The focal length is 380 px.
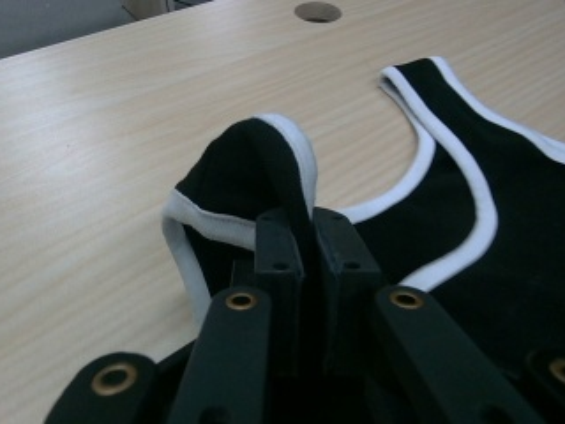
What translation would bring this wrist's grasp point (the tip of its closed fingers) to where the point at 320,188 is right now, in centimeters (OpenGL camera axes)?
(1.8, 2.2, -13.4)

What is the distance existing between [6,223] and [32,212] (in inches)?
0.57

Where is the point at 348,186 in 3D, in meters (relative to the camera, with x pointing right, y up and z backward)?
(0.042, 0.016, -0.249)

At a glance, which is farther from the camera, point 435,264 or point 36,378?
point 435,264

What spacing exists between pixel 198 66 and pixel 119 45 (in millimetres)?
83

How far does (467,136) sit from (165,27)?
29.3 cm

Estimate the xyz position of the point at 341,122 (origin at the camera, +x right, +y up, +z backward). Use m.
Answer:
(0.044, 0.067, -0.290)

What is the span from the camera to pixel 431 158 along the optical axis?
0.265m

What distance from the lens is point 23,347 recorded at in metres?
0.171

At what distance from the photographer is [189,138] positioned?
267 millimetres

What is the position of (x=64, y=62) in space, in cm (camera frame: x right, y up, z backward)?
(-18.8, 12.9, -31.9)

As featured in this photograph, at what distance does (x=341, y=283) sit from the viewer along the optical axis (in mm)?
80

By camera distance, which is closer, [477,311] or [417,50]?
[477,311]

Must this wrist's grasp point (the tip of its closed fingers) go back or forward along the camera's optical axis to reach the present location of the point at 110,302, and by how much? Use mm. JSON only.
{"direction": "forward", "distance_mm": 74}

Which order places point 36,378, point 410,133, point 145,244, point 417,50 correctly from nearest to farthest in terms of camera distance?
point 36,378
point 145,244
point 410,133
point 417,50

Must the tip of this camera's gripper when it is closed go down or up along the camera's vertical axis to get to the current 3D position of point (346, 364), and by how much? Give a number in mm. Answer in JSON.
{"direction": "down", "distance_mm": 26}

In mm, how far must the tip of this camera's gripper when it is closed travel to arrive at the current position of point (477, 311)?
132

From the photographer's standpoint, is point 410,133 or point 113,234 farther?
point 410,133

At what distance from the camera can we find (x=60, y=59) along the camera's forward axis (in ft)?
1.058

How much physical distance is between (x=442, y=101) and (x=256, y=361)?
0.298 metres

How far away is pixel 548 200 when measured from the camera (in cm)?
24.8

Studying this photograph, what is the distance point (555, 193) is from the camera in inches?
9.93

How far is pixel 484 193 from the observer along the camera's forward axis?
244 mm

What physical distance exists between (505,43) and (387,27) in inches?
4.57

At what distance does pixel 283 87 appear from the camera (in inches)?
12.37

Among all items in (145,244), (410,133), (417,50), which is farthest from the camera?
(417,50)

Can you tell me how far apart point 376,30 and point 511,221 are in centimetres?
24.6
